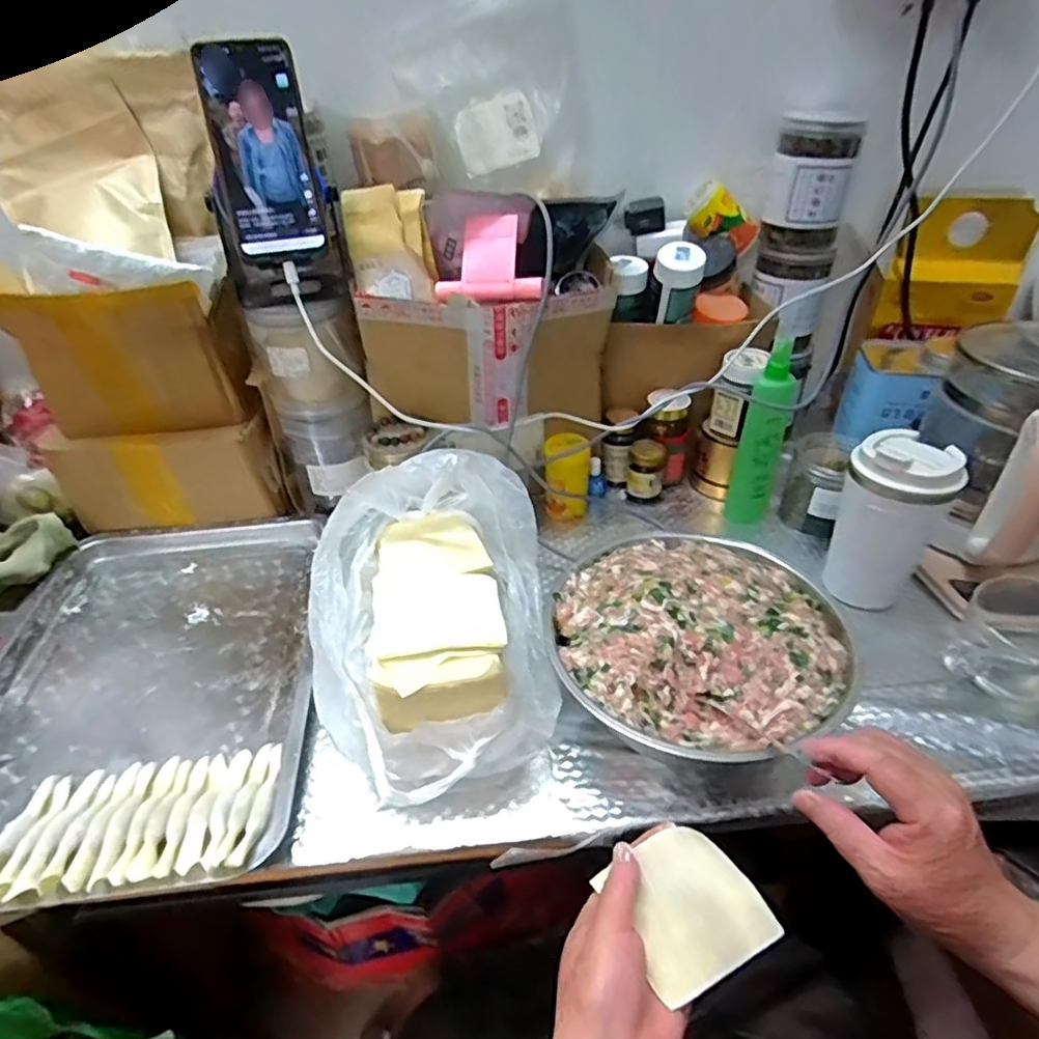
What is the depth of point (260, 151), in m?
0.518
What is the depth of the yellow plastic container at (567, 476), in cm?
69.5
